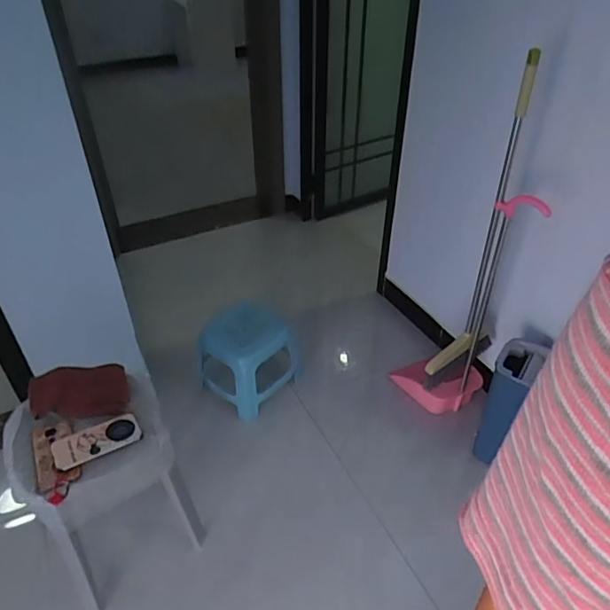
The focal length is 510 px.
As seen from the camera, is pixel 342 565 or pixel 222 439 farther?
pixel 222 439

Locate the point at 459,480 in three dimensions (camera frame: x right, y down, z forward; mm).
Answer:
(447, 509, 1479)

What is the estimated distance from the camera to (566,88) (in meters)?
1.140

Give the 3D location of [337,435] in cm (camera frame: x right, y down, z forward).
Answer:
(10.2, 41.4, 161.9)

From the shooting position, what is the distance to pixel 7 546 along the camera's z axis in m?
1.444

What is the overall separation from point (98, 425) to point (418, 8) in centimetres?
123.4

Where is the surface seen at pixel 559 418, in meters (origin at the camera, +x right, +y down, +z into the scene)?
(0.109, 0.049, 0.218)

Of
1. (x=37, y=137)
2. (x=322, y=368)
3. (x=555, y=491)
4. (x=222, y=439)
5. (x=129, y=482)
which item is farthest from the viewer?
(x=322, y=368)

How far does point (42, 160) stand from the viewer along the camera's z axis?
4.170ft

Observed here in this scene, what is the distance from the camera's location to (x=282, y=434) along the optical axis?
5.306 feet

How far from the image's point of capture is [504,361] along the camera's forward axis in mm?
1334

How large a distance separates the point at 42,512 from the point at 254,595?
57.0 centimetres

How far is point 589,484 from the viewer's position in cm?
20.5

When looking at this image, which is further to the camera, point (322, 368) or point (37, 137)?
point (322, 368)

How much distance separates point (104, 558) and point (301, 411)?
701 millimetres

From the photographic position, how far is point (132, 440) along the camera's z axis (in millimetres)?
1035

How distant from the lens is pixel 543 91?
42.48 inches

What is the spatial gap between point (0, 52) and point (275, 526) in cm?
129.8

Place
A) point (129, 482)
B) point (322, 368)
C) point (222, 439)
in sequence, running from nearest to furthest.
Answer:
point (129, 482), point (222, 439), point (322, 368)

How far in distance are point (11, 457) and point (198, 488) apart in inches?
20.24

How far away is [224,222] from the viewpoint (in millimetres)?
2617

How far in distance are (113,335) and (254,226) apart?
1.180m

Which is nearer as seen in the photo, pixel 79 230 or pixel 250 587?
pixel 250 587
